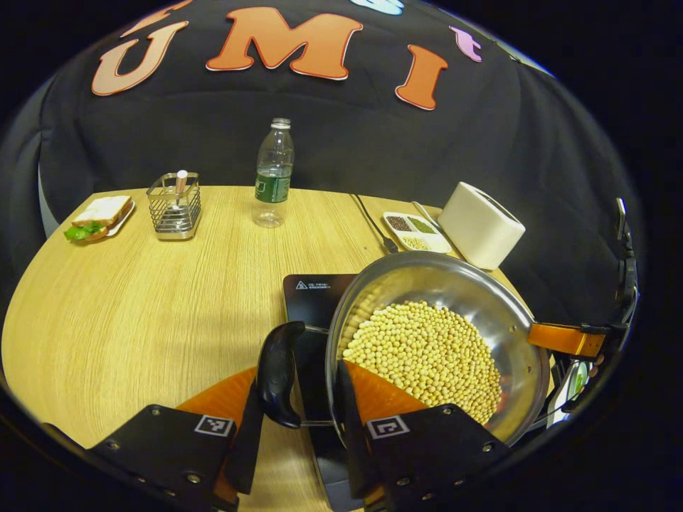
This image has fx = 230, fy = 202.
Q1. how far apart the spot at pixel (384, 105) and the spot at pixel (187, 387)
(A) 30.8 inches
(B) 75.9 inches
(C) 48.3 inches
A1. A

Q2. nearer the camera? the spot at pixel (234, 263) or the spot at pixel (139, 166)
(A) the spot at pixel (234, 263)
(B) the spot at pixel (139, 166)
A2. A

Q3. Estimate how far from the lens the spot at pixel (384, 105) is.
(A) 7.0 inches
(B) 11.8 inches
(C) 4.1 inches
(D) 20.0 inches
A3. D

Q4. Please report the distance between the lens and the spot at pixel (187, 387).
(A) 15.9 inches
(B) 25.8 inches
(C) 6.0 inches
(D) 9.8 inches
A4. C

